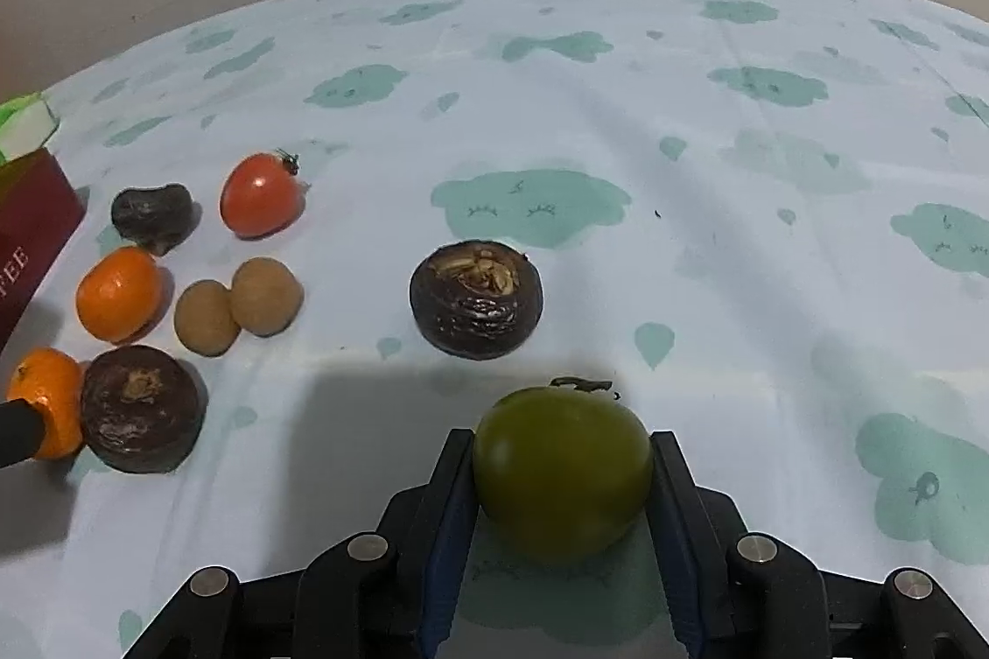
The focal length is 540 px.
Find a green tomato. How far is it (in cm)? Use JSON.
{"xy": [564, 465], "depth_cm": 9.7}
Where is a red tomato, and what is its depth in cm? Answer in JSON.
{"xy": [262, 196], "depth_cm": 18.0}
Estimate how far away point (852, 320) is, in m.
0.152
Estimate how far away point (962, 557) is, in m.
0.099
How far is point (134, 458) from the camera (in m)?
0.114
